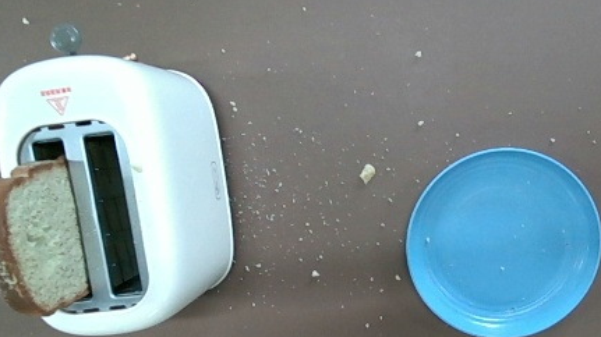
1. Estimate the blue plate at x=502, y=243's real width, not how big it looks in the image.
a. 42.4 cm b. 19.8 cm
b.
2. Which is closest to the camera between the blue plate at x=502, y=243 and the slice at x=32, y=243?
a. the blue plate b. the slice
b.
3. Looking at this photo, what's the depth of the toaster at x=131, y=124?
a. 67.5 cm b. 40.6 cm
b.
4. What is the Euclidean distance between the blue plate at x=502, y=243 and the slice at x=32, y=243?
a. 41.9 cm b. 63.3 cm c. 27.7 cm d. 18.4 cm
a.
